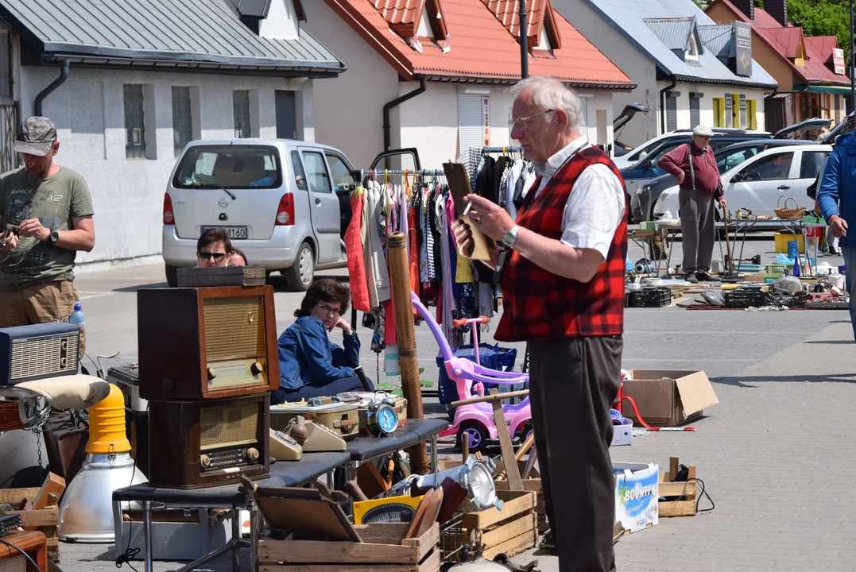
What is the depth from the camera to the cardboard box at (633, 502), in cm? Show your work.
Edge pixels: (633, 462), (634, 532)
True size across the view ≈ 33.7 cm
Apparent size = sqrt((634 - 633)^2 + (532 - 462)^2) = 70 px
Focal length ≈ 2360 px
Distance from the camera = focal length * true size / apparent size = 2360 * 33.7 / 70 = 1136.2 cm
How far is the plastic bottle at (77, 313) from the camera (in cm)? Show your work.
Edge pixels: (78, 301), (78, 326)
True size across the view ≈ 14.3 cm
Apparent size = 326 - 301 = 25 px
Distance from the camera = focal length * true size / apparent size = 2360 * 14.3 / 25 = 1349.9 cm
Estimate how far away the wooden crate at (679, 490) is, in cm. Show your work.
Edge pixels: (677, 457), (677, 516)
True size across the view ≈ 30.1 cm
Apparent size = 516 - 457 = 59 px
Distance from the camera = focal length * true size / apparent size = 2360 * 30.1 / 59 = 1204.0 cm
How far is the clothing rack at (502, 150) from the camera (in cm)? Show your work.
Edge pixels: (481, 150), (522, 149)
True size across the view ≈ 32.6 cm
Apparent size = sqrt((522 - 481)^2 + (150 - 149)^2) = 41 px
Distance from the camera = focal length * true size / apparent size = 2360 * 32.6 / 41 = 1876.5 cm
